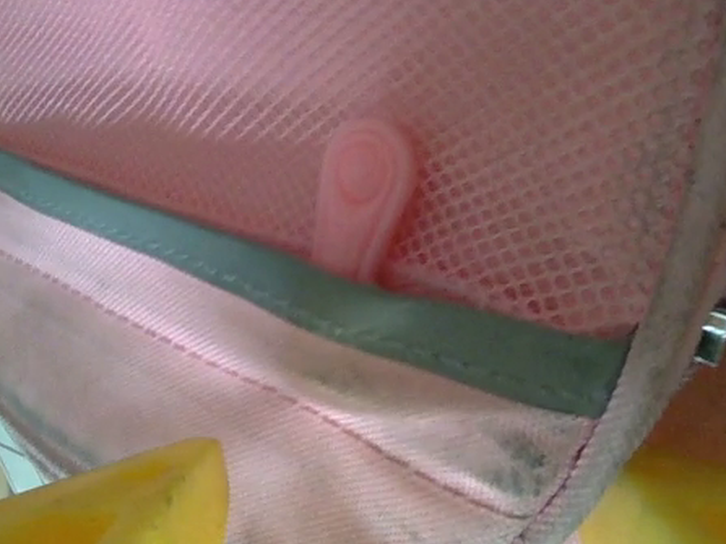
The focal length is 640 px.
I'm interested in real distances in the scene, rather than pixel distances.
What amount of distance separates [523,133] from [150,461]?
2.52 inches

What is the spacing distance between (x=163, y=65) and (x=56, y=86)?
0.106 feet

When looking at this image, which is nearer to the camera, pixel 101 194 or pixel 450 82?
pixel 450 82

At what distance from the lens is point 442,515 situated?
0.312 ft

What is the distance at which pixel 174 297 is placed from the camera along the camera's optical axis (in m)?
0.120

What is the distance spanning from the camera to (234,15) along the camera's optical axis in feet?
0.330

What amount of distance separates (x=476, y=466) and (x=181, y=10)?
8.7cm

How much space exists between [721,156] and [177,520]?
0.244 feet

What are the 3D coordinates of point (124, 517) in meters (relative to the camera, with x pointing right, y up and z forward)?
(-0.026, -0.026, 0.071)

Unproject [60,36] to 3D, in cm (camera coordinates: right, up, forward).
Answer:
(-6.0, 4.7, 12.6)

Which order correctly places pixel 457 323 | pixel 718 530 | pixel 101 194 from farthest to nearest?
pixel 101 194 → pixel 457 323 → pixel 718 530

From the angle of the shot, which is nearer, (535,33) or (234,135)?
(535,33)

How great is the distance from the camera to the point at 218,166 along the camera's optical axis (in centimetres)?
10.9

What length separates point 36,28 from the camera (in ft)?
0.426

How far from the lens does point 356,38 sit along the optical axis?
9.0 centimetres

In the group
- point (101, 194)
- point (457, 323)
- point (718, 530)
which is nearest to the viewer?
point (718, 530)

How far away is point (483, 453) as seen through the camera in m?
0.089

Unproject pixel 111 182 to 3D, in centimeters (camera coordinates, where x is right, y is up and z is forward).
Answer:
(-4.9, 1.8, 12.5)

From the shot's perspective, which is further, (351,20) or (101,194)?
(101,194)

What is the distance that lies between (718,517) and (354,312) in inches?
2.04

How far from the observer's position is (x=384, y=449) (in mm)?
100

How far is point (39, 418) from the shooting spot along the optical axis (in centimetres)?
15.0

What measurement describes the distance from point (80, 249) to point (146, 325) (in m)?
0.023
